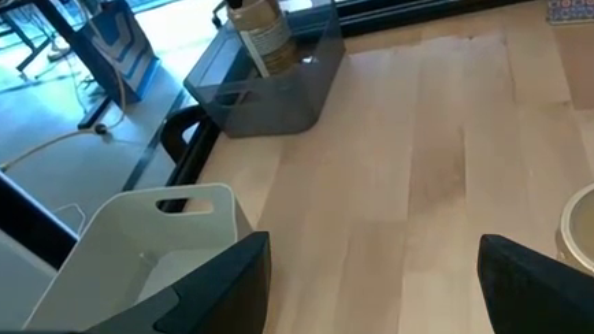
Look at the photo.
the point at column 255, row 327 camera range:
9.2 cm.
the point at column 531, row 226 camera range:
31.3 cm.
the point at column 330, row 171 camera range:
43.4 cm.
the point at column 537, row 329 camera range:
7.7 cm.
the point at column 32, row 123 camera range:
313.5 cm.
